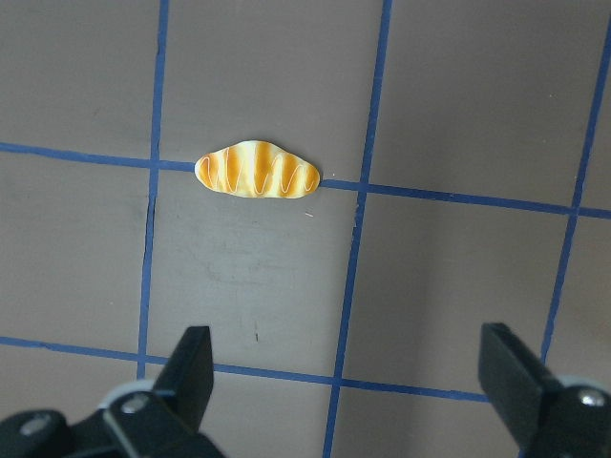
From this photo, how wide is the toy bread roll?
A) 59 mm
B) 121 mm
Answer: A) 59 mm
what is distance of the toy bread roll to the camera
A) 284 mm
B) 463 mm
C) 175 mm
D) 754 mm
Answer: B) 463 mm
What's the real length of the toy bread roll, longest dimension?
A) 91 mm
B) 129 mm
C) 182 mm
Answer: B) 129 mm
